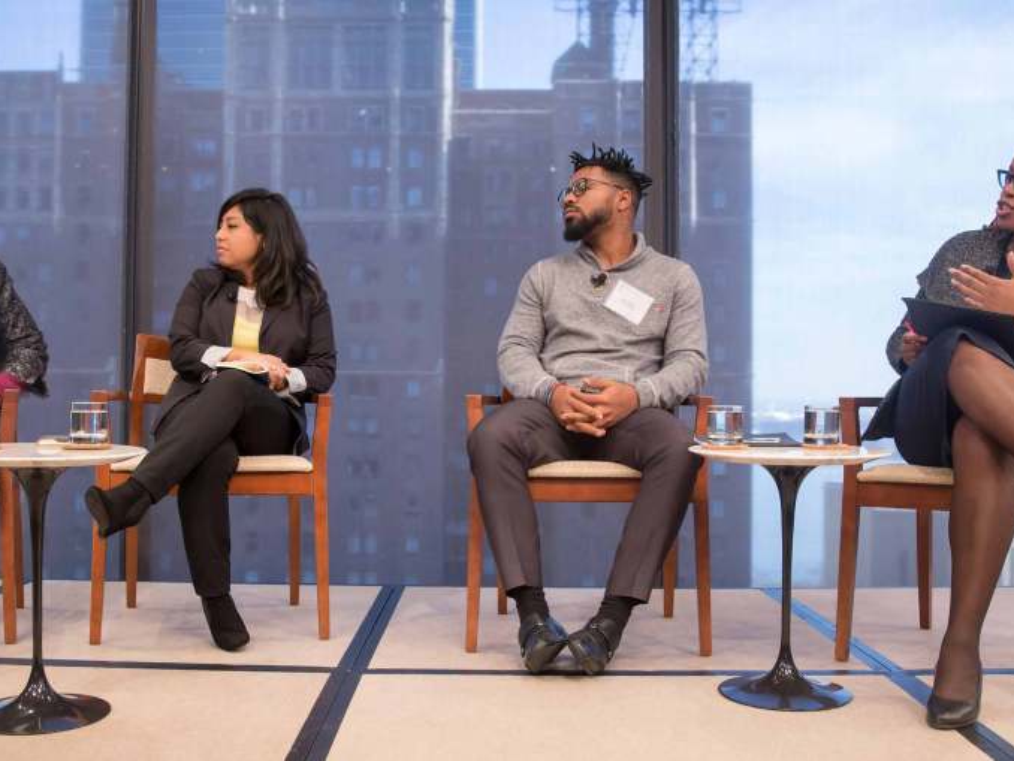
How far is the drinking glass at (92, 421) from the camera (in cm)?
220.3
